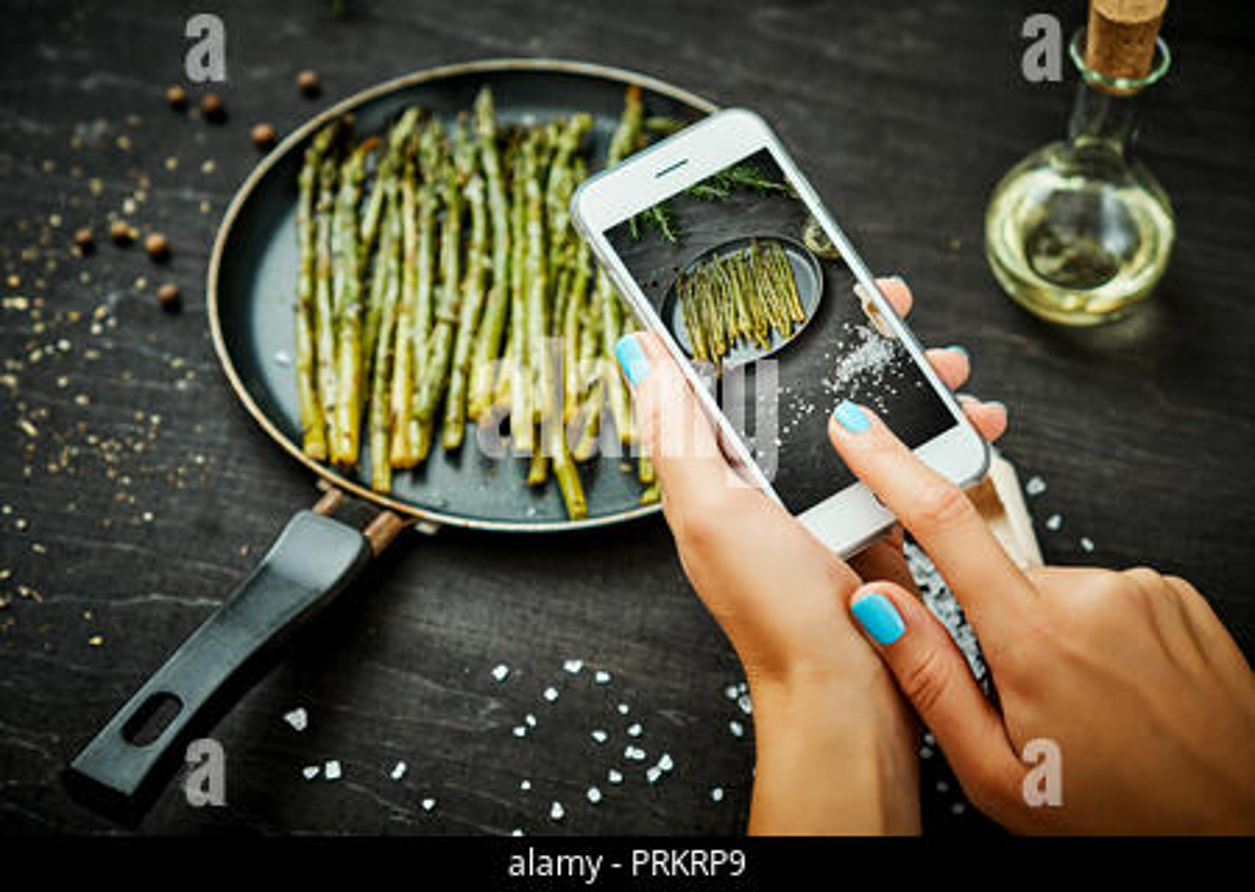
**Question:** Tell me the distance from the viewpoint to the asparagus spear located at (308, 296). Answer in metres. Leave out the unit.
**Answer:** 0.665

**Question:** Tell me the distance from the viewpoint to the frying pan located at (277, 411). Answer in metres. Leave out the unit.
**Answer:** 0.651

**Question:** Depth of the glass bottle located at (1083, 210) from the viewer, in metres? Leave out the unit.
**Answer:** 0.662

**Question:** distance camera the pan rim located at (291, 146)
Answer in metres. Leave out the unit.
**Answer:** 0.682

**Question:** Pick the nearer of the spot at pixel (826, 26) and the spot at pixel (107, 572).
**Answer:** spot at pixel (107, 572)

**Question:** Report the depth value at the spot at pixel (327, 151). Answer in metres. Leave out the unit.
**Answer:** 0.687

**Question:** how far away is the spot at pixel (238, 327) from the camera in this shot
Answer in metres. Leave out the unit.
**Answer:** 0.659

